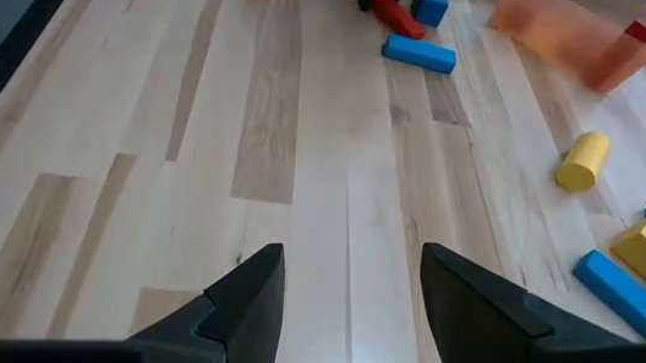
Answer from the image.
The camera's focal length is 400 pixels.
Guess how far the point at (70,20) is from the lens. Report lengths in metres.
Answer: Maybe 0.36 m.
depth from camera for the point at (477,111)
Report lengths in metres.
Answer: 0.41 m, roughly.
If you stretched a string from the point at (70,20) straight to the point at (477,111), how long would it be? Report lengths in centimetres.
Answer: Best guess: 40 cm.
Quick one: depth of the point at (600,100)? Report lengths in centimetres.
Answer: The camera is 47 cm from the point at (600,100).
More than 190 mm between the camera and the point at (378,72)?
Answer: Yep.
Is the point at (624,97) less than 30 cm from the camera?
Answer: Nope.
